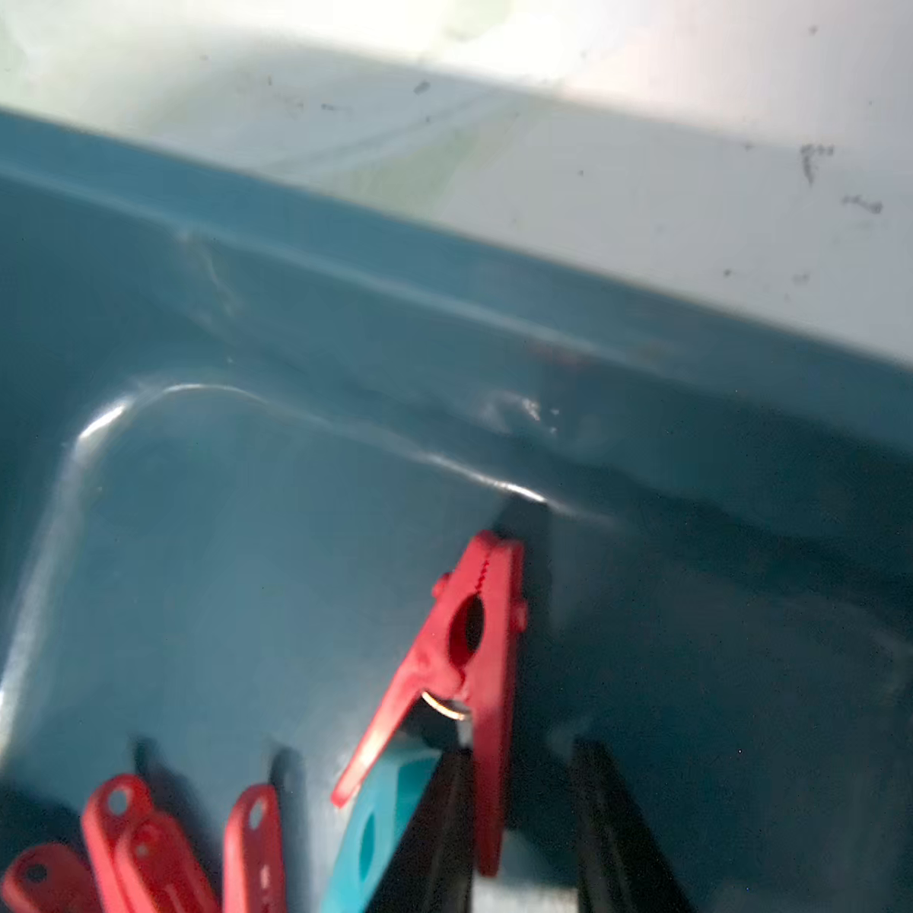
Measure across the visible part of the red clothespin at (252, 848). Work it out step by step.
Actual size ≈ 1.1 cm
Opposite edges: (224, 848), (281, 848)
Size in pixels = 281 - 224 = 57 px
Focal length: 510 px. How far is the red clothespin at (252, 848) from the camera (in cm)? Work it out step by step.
Depth = focal length * actual size / size in pixels = 510 * 1.1 / 57 = 9.8 cm
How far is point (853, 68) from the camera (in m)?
0.099
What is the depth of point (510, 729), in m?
0.102
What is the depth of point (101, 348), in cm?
10.0
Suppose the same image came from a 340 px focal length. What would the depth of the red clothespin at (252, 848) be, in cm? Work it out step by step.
Depth = focal length * actual size / size in pixels = 340 * 1.1 / 57 = 6.6 cm
